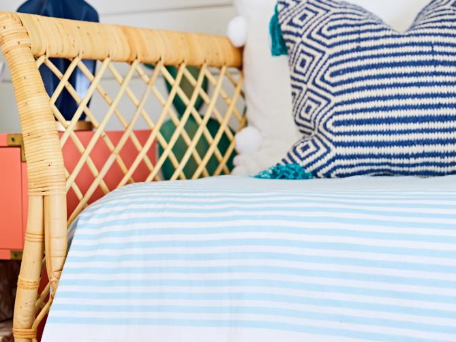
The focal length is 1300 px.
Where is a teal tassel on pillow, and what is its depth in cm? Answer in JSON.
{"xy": [284, 173], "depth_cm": 226.7}
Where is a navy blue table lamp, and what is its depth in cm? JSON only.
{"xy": [60, 1], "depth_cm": 267.0}
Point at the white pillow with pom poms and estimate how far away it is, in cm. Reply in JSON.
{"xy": [260, 59], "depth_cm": 263.6}
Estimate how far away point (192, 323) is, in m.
1.966
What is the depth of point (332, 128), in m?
2.287
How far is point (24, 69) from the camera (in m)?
2.099
